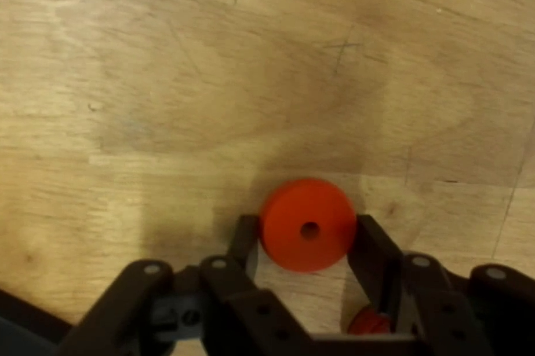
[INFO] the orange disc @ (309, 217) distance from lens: 154mm
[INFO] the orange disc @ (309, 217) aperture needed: 35mm
